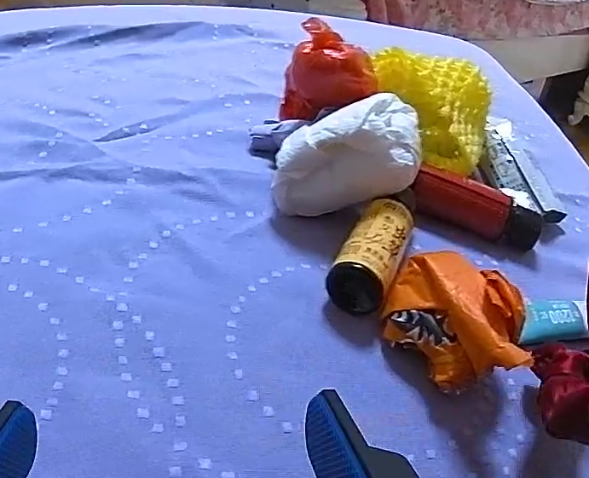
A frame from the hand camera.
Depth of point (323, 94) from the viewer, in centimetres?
23.4 cm
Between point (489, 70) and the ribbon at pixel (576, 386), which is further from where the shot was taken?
point (489, 70)
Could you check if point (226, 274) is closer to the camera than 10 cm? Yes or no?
no
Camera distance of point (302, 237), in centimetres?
22.6 cm
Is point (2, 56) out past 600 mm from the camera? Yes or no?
no
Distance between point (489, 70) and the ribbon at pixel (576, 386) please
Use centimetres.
35.6 cm
